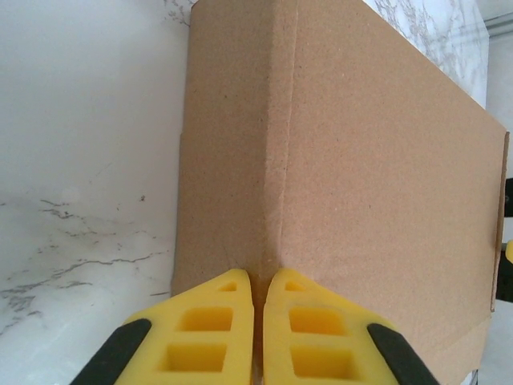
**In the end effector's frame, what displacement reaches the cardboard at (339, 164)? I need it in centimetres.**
right: 3; up: 3; forward: 3

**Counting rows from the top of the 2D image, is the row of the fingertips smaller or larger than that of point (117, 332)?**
smaller

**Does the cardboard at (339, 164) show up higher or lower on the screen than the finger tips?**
higher

